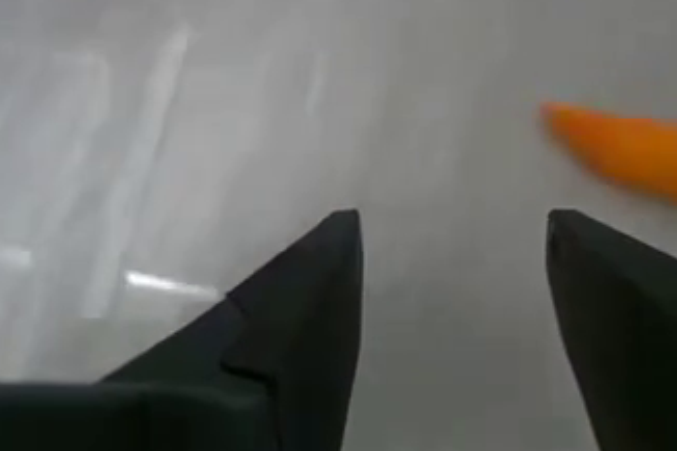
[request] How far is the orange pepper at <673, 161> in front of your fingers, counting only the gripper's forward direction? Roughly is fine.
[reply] approximately 5 cm
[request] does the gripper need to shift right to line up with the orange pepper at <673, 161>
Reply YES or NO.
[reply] YES
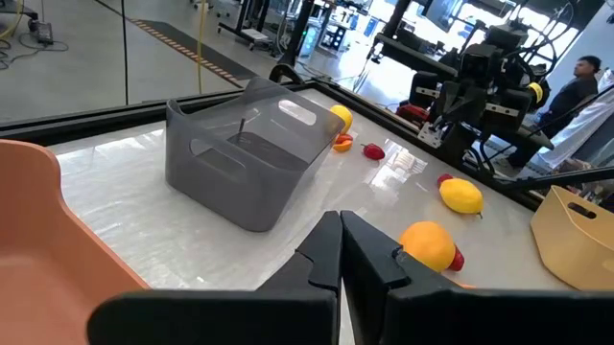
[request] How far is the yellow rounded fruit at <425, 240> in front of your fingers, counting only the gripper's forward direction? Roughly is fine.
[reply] approximately 17 cm
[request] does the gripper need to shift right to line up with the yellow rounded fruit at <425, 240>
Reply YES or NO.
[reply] YES
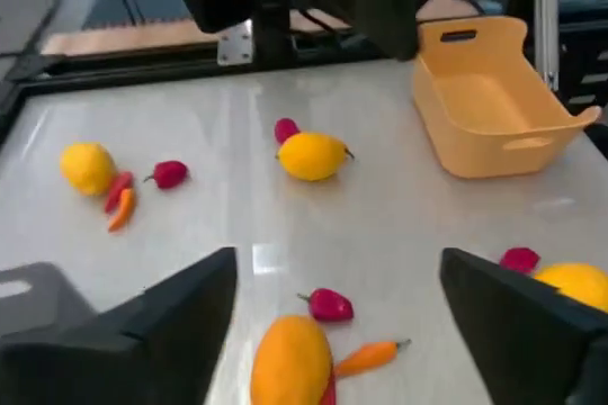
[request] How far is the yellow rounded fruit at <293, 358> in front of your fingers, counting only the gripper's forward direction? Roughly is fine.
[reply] approximately 10 cm
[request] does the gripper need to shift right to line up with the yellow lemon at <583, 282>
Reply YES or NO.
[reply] YES
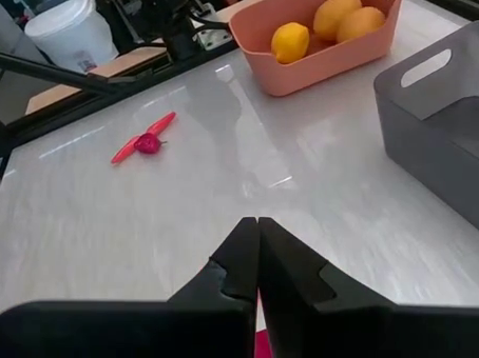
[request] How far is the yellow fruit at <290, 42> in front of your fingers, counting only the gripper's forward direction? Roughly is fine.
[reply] approximately 39 cm
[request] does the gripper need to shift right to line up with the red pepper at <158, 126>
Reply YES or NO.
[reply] NO
